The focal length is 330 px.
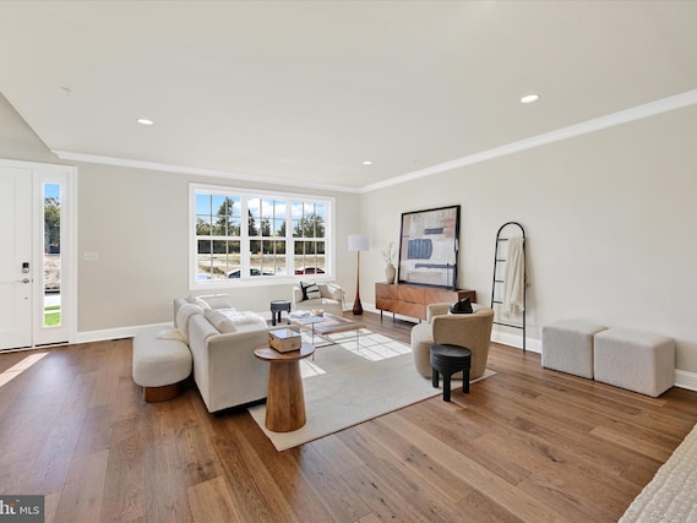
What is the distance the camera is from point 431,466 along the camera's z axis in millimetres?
2075

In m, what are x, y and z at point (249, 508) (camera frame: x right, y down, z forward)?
(-0.52, 1.29, 1.73)

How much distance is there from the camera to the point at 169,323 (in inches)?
214

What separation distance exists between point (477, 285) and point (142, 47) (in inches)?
187

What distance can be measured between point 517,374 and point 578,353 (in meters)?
0.65

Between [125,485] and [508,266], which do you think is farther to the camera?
[508,266]

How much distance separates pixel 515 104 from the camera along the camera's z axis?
10.6ft

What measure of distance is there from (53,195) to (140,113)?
2.46m

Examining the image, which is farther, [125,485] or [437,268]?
[437,268]

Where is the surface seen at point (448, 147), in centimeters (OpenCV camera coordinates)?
(141, -159, 460)

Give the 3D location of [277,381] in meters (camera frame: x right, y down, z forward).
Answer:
(-0.53, 0.89, 2.46)

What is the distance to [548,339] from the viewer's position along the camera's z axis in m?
3.70

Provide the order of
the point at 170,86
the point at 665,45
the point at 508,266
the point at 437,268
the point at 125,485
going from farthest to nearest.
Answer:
the point at 437,268, the point at 508,266, the point at 170,86, the point at 665,45, the point at 125,485

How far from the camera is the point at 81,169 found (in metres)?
4.83

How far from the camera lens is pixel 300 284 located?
6032mm

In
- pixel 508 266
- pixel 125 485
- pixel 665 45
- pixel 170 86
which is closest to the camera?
pixel 125 485

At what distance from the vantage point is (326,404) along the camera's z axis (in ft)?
9.44

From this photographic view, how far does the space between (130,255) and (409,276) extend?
463cm

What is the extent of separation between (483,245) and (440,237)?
80 cm

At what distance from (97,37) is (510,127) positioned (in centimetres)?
393

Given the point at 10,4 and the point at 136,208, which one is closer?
the point at 10,4

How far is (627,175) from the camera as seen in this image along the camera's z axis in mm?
3482

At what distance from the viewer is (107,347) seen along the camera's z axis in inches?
183
